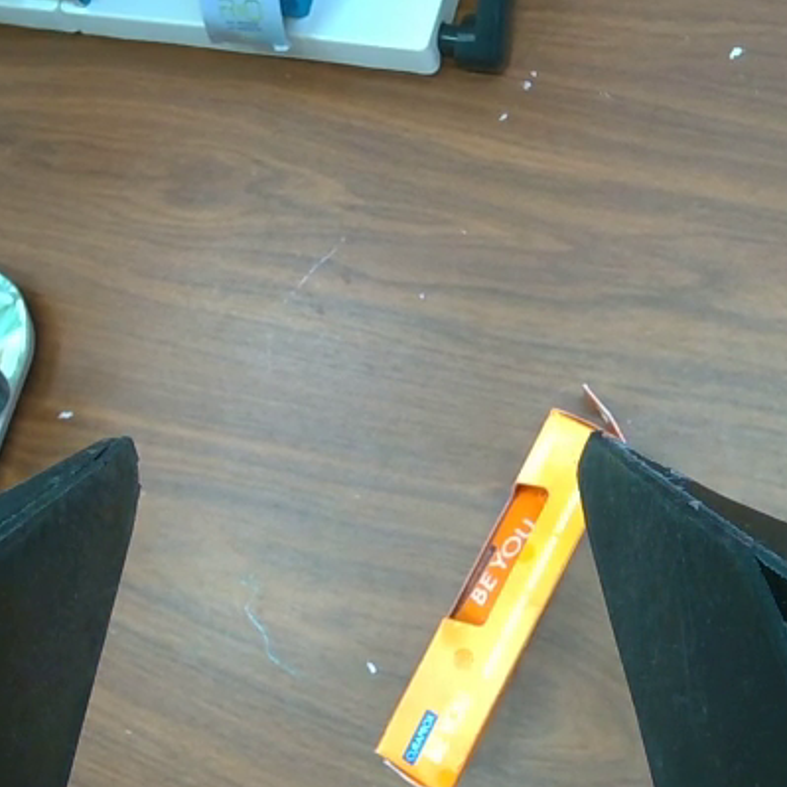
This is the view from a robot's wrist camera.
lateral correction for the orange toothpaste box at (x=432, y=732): Right
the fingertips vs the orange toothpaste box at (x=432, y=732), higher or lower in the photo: Higher
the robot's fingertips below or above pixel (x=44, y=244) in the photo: Below
